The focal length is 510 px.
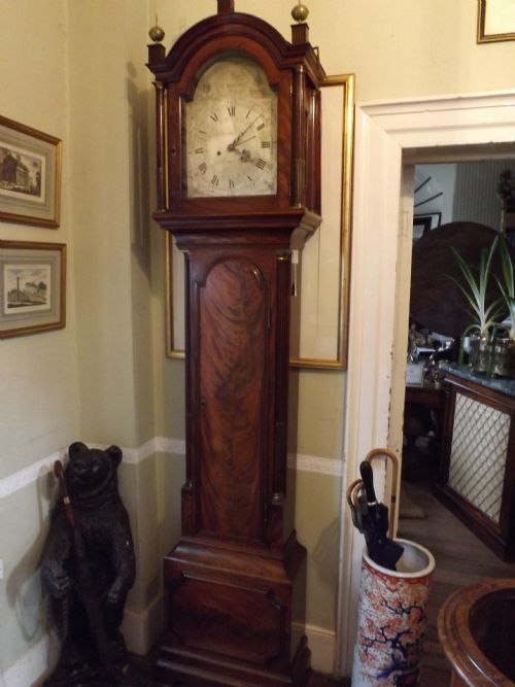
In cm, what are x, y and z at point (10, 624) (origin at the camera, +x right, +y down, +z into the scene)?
(-74, 84, 154)

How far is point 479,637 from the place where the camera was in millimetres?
1066

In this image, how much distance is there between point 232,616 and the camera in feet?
5.02

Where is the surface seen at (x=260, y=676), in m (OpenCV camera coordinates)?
(0.01, 0.98, 1.51)

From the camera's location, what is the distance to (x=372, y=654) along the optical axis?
4.70 ft

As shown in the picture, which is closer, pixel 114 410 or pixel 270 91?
pixel 270 91

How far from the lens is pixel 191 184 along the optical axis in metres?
1.42

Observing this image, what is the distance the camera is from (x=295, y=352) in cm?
162

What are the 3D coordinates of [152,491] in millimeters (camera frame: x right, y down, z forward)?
(-380, 538, 1861)

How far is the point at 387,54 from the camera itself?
146 centimetres

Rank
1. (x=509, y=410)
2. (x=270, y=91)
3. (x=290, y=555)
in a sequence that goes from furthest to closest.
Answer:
(x=509, y=410)
(x=290, y=555)
(x=270, y=91)

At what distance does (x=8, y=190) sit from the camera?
144 cm

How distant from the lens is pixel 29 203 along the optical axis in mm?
1517

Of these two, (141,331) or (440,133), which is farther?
(141,331)

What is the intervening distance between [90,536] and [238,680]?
0.63 meters

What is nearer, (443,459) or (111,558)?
(111,558)

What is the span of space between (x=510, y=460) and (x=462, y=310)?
1.15m

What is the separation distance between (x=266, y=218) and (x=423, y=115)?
0.57 metres

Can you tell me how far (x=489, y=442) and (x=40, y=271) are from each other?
7.42 ft

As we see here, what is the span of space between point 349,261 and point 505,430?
1.47 m

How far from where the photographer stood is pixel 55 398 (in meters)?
1.69

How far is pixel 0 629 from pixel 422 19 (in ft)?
6.94

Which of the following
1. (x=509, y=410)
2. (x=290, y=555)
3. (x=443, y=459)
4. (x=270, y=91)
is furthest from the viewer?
(x=443, y=459)
